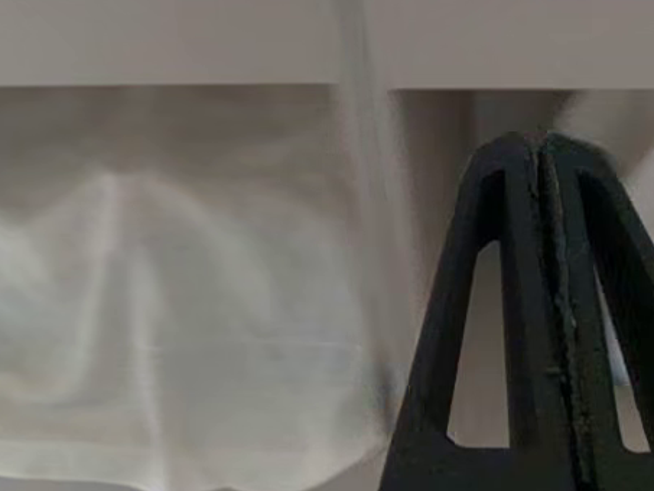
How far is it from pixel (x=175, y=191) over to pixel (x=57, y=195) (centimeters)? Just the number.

10.4

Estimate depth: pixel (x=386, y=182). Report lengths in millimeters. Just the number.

587

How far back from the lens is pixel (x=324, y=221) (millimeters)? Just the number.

788

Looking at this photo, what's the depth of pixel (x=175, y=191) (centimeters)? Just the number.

78.6

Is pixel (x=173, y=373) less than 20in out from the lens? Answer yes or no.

No.

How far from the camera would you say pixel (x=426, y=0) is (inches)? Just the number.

18.9

